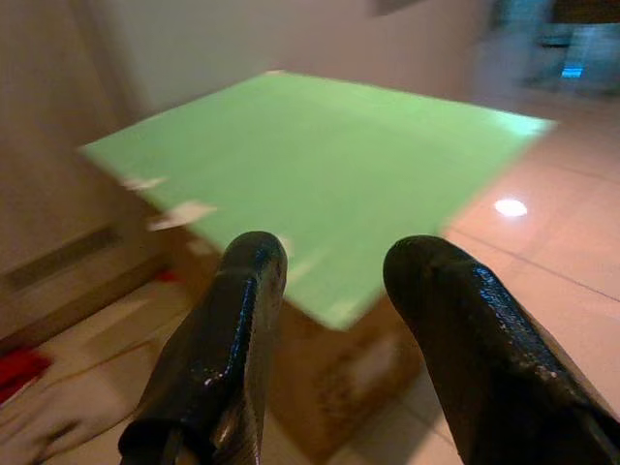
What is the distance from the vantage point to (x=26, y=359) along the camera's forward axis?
88.2cm

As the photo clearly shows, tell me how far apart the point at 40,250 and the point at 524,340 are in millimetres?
1010

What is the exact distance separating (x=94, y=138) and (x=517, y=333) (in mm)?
961

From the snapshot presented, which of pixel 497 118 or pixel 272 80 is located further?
pixel 272 80

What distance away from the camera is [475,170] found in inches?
18.17

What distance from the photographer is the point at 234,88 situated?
0.84m

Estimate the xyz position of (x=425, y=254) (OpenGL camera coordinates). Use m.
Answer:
(0.026, -0.006, -0.086)

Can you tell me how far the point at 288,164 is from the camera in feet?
1.74

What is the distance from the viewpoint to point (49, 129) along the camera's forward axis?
2.642 feet

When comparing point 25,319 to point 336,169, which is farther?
point 25,319

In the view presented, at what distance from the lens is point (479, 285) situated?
0.232ft

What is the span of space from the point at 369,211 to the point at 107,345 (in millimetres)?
802

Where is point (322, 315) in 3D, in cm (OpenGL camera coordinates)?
(1.1, -7.2, -32.3)

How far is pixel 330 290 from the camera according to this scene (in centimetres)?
34.3

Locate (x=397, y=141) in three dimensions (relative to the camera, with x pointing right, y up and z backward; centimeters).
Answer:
(12.3, 11.9, -54.4)

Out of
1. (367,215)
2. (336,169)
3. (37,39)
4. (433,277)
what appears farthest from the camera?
(37,39)

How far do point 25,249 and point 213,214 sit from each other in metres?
0.63

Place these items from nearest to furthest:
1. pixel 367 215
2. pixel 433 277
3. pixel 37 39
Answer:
pixel 433 277
pixel 367 215
pixel 37 39

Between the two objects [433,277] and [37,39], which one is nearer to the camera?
[433,277]

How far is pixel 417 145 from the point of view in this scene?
52.9 centimetres

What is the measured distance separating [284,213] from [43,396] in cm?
78.0

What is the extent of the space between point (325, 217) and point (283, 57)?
1.991 ft

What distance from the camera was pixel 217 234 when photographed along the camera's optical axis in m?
0.43
